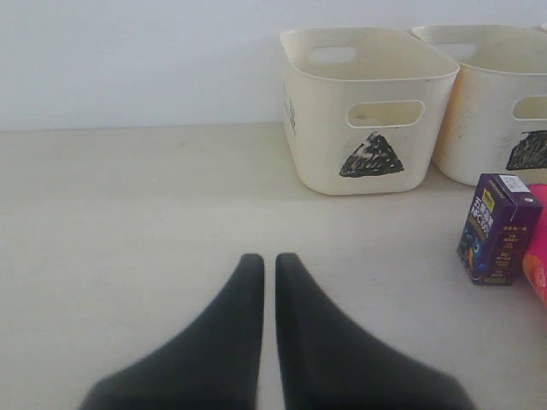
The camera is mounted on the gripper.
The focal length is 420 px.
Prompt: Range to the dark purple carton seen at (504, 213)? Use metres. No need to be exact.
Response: about 0.33 m

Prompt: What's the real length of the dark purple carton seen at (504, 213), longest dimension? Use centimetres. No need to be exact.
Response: about 10 cm

